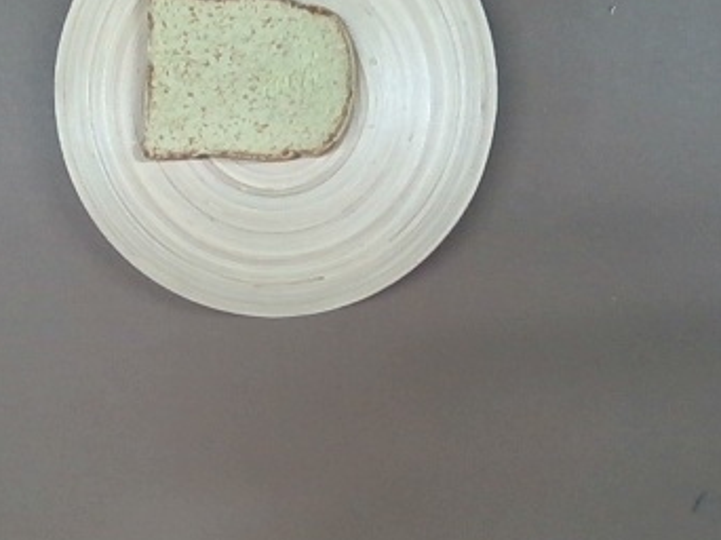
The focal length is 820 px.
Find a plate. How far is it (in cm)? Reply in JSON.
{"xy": [302, 237], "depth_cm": 59.2}
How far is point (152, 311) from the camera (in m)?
0.630
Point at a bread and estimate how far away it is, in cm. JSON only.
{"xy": [249, 79], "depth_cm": 56.3}
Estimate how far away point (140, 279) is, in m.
0.626
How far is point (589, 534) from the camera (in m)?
0.642
